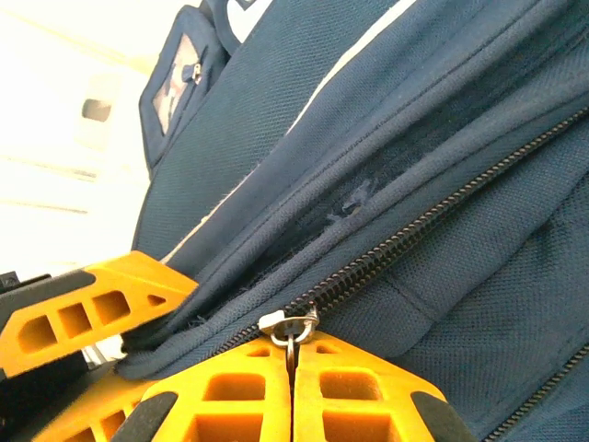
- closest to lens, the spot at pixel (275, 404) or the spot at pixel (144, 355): the spot at pixel (275, 404)
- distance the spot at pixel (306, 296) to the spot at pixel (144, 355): 66 millimetres
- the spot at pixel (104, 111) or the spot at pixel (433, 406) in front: the spot at pixel (433, 406)
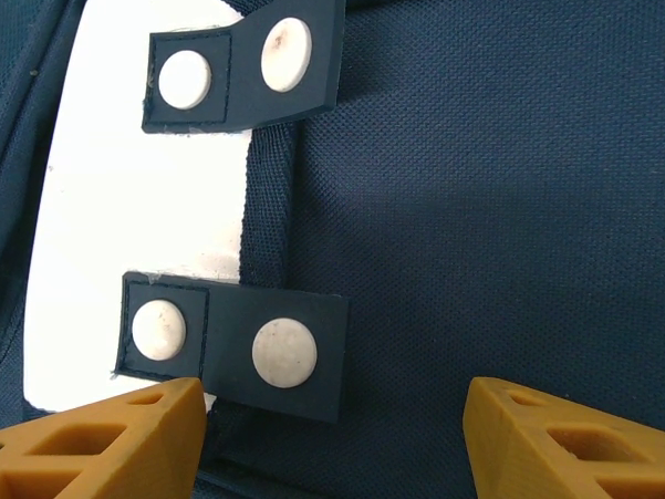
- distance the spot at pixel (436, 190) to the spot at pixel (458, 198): 5 millimetres
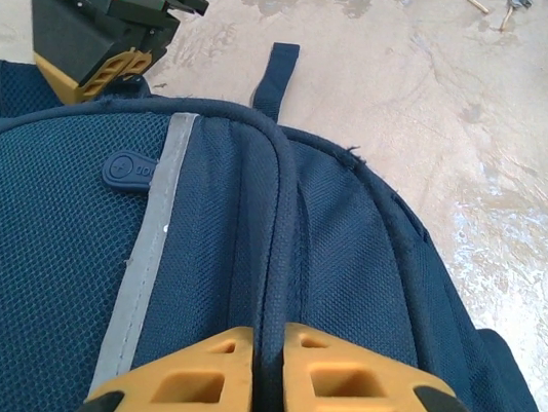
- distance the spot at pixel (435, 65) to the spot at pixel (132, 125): 294 millimetres
